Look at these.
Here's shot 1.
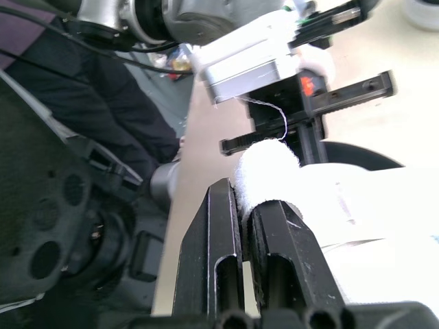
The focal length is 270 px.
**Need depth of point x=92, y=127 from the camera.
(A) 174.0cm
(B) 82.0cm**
B

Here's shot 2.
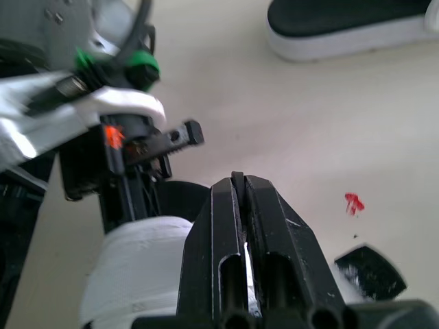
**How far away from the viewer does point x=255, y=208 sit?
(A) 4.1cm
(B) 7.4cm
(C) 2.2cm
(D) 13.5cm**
B

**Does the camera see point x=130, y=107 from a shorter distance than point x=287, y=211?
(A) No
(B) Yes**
A

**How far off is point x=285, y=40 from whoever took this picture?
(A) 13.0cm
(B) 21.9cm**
B

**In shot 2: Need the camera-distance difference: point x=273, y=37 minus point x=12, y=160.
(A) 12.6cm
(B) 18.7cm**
A

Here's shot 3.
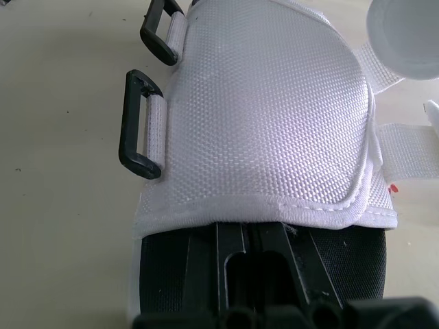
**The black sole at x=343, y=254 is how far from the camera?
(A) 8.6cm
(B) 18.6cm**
A

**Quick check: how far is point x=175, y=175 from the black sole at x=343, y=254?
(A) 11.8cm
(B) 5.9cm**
B

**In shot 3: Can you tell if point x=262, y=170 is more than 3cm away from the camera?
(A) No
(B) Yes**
B

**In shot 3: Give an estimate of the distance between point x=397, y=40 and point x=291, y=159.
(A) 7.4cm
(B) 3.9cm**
A

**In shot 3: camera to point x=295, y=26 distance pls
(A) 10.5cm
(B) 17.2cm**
A

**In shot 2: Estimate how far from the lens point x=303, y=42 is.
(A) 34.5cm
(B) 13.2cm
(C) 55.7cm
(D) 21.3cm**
D

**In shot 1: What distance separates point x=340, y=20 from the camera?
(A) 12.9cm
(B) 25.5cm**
A

